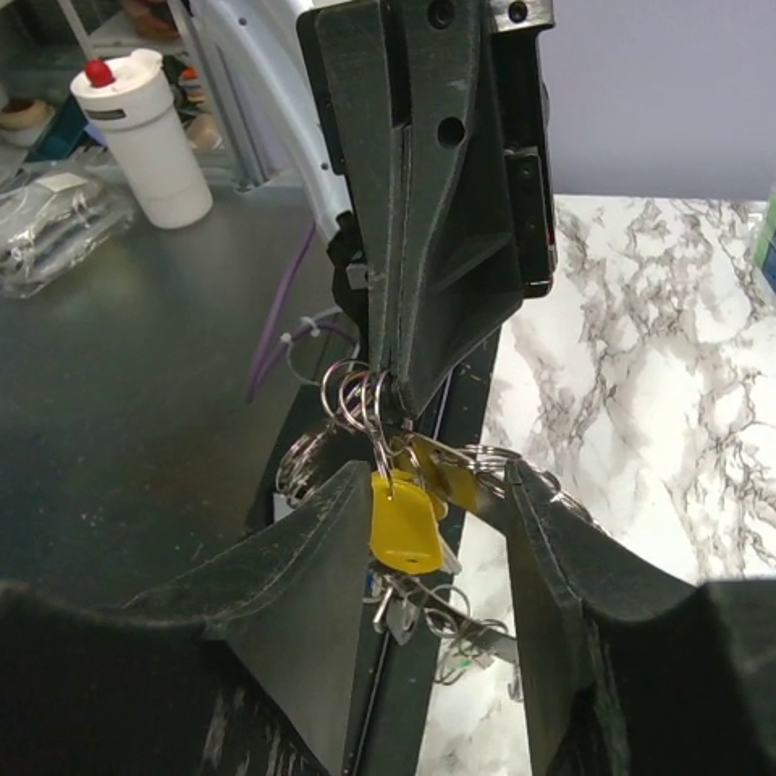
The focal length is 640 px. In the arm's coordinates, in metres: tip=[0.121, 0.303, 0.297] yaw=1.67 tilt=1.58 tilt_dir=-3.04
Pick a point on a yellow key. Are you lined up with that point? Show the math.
Yellow key: at (404, 534)
Where the gripper would land, going straight down: (478, 746)
Offset right in the image ≈ -0.013 m
Offset up in the image ≈ 0.005 m
Image right, in the arm's axes = (cos(yaw), sin(yaw)) = (cos(1.67), sin(1.67)) = (-0.099, 0.995)
Image up, in the arm's axes = (-sin(yaw), cos(yaw)) = (-0.995, -0.099)
Move = offset right · image right + offset up · image up = -0.013 · (-0.099, 0.995) + 0.005 · (-0.995, -0.099) = (-0.004, -0.013) m
Target = tip + move = (0.121, 0.303) + (-0.004, -0.013) = (0.117, 0.290) m
Length of the move = √((-0.004)² + (-0.013)²) = 0.014 m
Lined up (within 0.02 m)? 0.014 < 0.02, so yes
